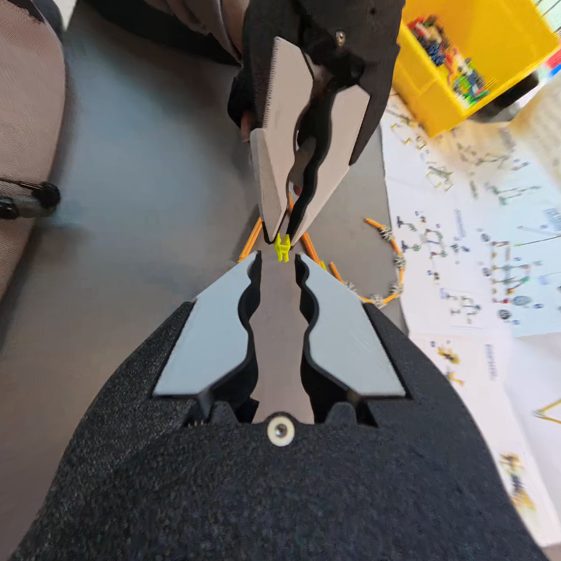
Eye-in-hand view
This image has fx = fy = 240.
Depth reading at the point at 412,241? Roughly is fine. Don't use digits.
twenty-eight centimetres
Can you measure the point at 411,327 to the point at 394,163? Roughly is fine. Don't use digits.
twenty-one centimetres
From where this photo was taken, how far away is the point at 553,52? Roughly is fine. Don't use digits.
thirty-five centimetres
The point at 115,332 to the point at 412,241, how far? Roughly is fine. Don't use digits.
thirty-one centimetres
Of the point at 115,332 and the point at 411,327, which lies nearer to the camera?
the point at 115,332
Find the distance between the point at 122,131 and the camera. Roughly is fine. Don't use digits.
eighteen centimetres
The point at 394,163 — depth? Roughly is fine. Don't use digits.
thirty-one centimetres
